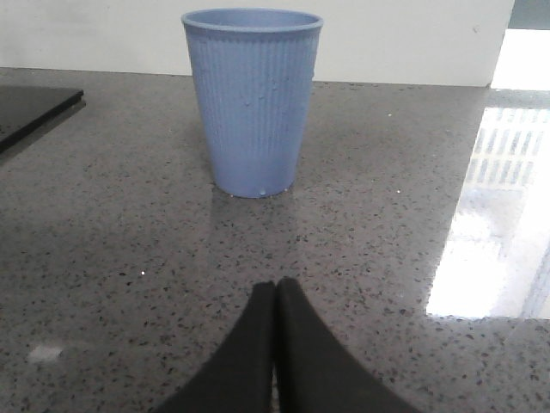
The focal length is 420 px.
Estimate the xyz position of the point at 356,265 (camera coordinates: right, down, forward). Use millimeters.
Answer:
(41, 36, 223)

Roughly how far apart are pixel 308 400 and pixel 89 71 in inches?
22.38

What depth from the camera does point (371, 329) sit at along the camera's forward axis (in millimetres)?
186

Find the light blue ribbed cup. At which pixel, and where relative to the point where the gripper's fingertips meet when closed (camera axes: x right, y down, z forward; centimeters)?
[253,99], offset (-1.4, -8.6, 11.8)

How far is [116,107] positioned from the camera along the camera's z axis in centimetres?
43.2

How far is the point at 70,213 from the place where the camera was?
0.256 meters

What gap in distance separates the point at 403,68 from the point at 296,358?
1.692ft

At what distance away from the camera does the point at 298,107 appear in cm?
25.2

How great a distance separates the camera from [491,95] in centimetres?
48.6

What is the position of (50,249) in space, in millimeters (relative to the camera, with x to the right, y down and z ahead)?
(-122, 28, 227)

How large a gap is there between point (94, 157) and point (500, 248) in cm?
28.6

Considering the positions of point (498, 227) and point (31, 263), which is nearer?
point (31, 263)

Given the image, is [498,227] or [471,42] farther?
[471,42]

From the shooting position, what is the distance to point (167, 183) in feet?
0.956

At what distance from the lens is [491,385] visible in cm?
16.4

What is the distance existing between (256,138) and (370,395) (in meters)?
0.199

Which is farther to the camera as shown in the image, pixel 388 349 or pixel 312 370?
pixel 388 349

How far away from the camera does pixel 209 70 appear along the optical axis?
0.234 metres
